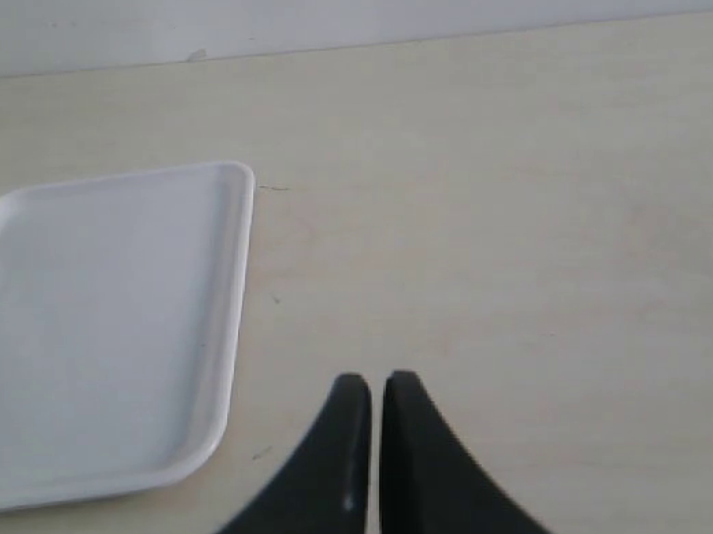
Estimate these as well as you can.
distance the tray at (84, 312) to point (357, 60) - 36cm
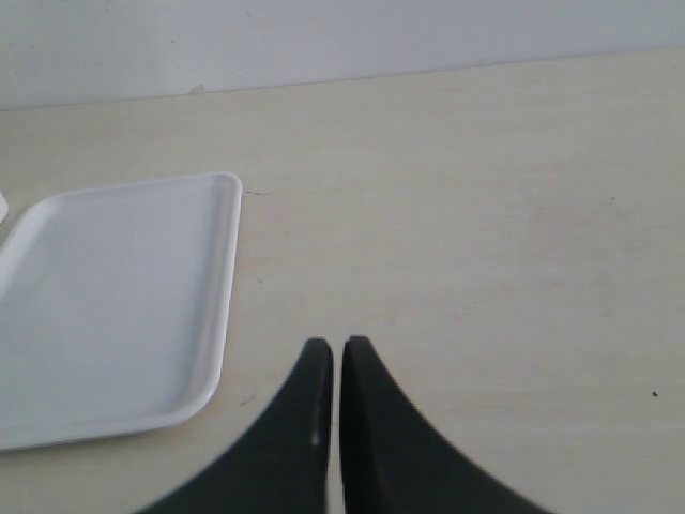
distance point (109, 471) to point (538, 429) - 22cm
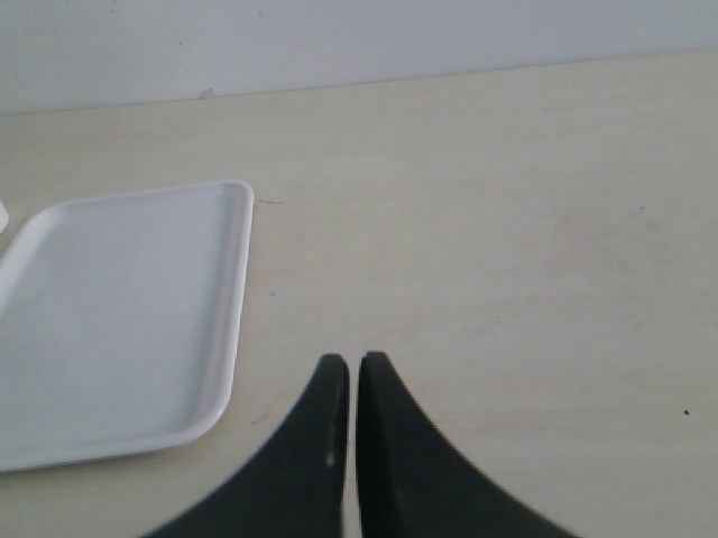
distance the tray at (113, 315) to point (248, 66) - 37cm
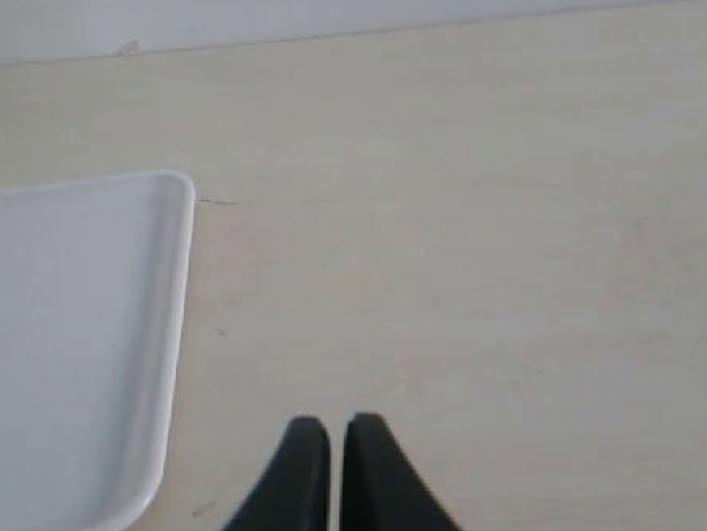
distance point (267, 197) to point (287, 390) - 16cm
